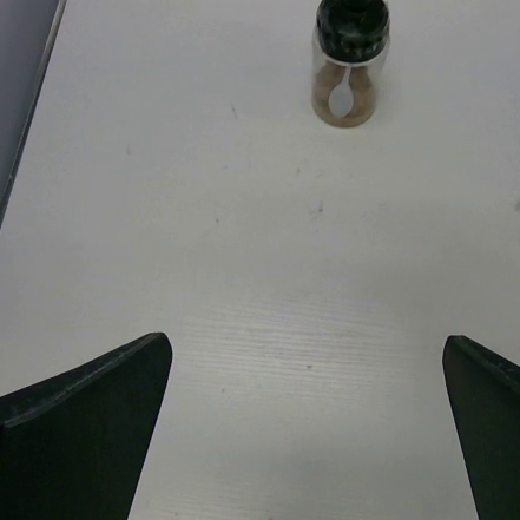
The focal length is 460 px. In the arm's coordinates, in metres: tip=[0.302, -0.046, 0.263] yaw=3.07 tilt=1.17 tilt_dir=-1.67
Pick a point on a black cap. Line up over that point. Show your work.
Black cap: at (354, 26)
Going straight down, the gripper lands at: (301, 394)
Offset right in the image: about 0.035 m
Offset up in the image: about 0.263 m
Image right, in the arm's axes = (cos(yaw), sin(yaw)) = (cos(3.07), sin(3.07)) = (-0.997, 0.072)
Image up, in the arm's axes = (-sin(yaw), cos(yaw)) = (-0.072, -0.997)
Move = offset right * image right + offset up * image up = 0.035 * (-0.997, 0.072) + 0.263 * (-0.072, -0.997) = (-0.054, -0.260) m
Goal = tip + move = (0.302, -0.046) + (-0.054, -0.260) = (0.248, -0.306) m
Distance to move = sqrt((-0.054)^2 + (-0.260)^2) = 0.266 m
Lined up to begin with (within 0.02 m)? 0.266 >= 0.02, so no
